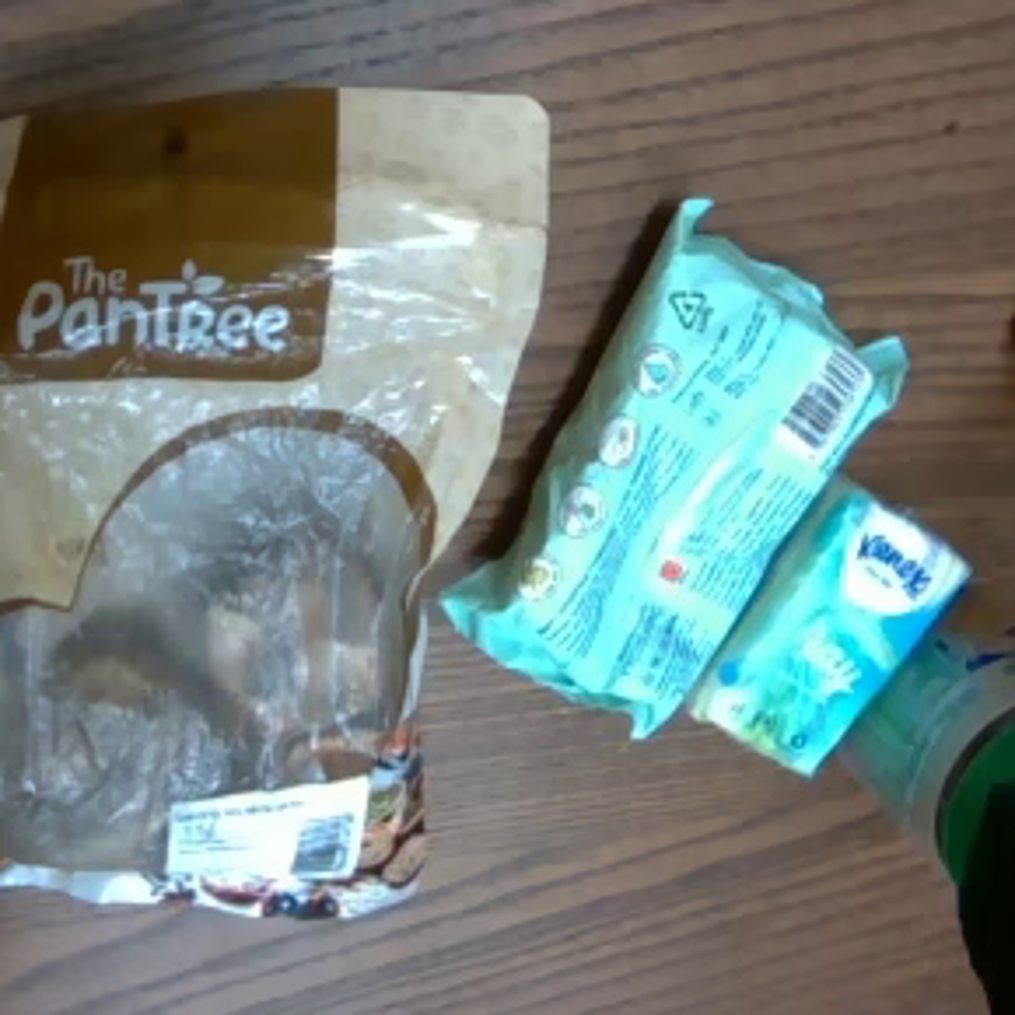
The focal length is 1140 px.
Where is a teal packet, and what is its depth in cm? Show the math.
Location: (736, 393)
Edge pixels: (551, 689), (801, 280)
Apparent size = √((801 − 551)² + (689 − 280)²) = 479 px
Actual size ≈ 12.3 cm
Depth = focal length × actual size ÷ apparent size = 1140 × 12.3 ÷ 479 = 29.3 cm
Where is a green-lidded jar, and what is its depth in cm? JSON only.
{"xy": [992, 715], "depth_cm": 28.3}
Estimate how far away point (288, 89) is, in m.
0.266
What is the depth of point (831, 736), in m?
0.316
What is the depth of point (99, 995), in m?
0.331
